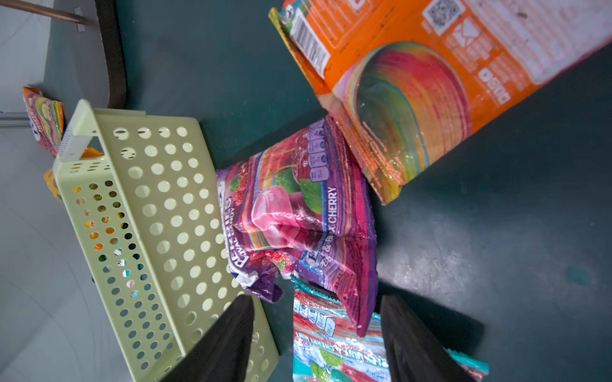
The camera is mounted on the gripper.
Comparing how far the teal glossy mint candy bag at pixel (331, 336) and the spot at pixel (491, 89) are from the camera, the farther is the teal glossy mint candy bag at pixel (331, 336).
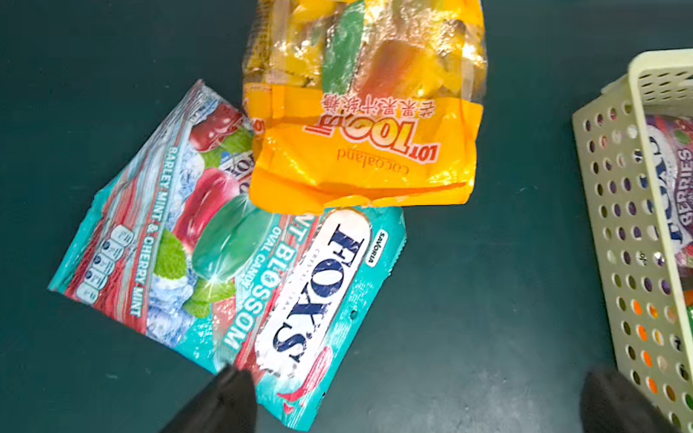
Comparing how far the spot at pixel (9, 266) and the spot at pixel (401, 9) are from the camera, the farther is the spot at pixel (9, 266).
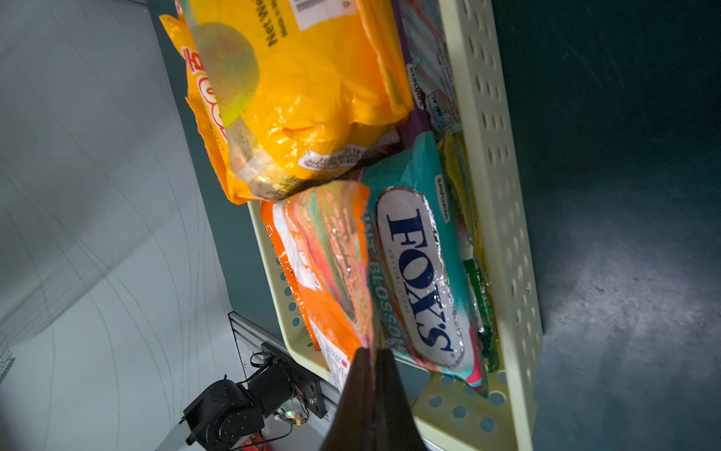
Comparing how far the spot at pixel (143, 389) and the orange bag at pixel (312, 265) are from the camera, the farther is the spot at pixel (143, 389).
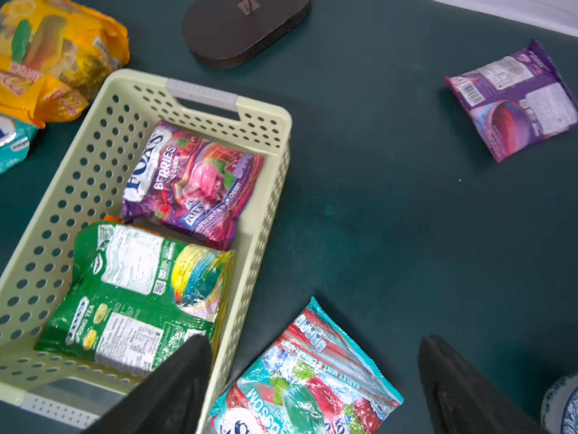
Comparing how far the spot at pixel (438, 42) and the spot at pixel (543, 129) are from the camera, the farther is the spot at pixel (438, 42).
